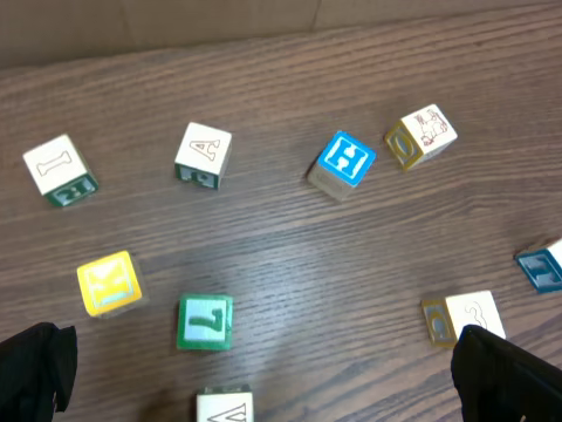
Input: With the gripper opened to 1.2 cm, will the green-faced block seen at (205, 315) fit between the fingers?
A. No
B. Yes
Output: A
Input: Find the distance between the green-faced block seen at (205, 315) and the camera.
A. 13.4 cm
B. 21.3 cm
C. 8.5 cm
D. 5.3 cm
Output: B
